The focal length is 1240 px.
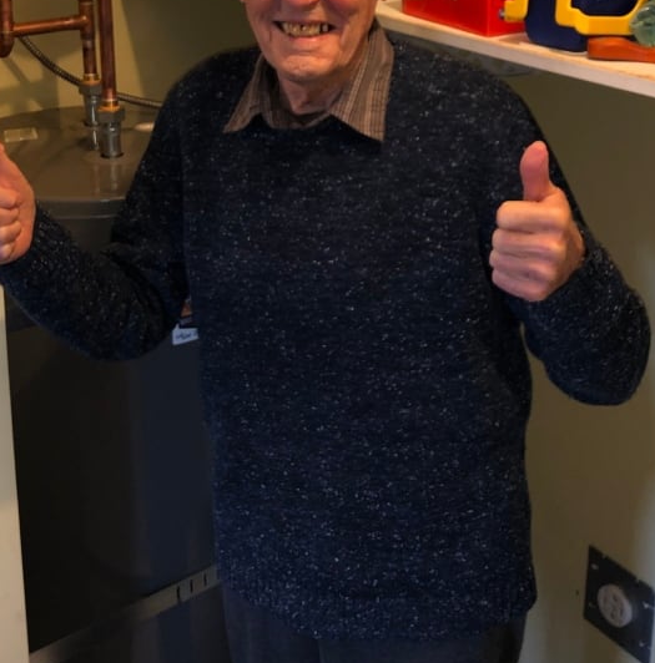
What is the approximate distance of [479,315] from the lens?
1.20 metres

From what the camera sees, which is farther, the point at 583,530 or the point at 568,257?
the point at 583,530

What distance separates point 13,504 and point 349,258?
492 millimetres

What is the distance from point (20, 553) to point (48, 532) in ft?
0.30

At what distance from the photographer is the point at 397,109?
1.17 metres

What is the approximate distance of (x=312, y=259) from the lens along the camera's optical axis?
1.19 m

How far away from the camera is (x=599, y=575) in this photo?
1756mm

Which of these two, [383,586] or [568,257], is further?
[383,586]

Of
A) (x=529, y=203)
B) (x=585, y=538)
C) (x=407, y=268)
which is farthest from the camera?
(x=585, y=538)

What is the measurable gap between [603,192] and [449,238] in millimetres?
491

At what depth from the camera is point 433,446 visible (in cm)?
122

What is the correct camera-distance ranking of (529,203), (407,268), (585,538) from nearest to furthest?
(529,203) < (407,268) < (585,538)

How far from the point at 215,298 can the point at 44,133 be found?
0.52 metres

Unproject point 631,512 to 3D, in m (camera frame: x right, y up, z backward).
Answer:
(0.41, -0.24, -1.68)

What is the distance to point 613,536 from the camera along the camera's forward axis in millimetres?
1720

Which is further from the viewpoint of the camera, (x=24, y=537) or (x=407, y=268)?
(x=24, y=537)

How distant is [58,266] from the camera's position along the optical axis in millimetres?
1180

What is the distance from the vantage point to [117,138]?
5.01ft

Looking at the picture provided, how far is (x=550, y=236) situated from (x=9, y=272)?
1.65 ft

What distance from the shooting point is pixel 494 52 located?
1.22 metres

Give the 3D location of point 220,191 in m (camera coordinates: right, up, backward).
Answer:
(-0.11, 0.14, -1.24)

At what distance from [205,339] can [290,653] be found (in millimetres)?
356

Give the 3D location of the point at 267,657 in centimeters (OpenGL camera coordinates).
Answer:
(-7, -36, -136)
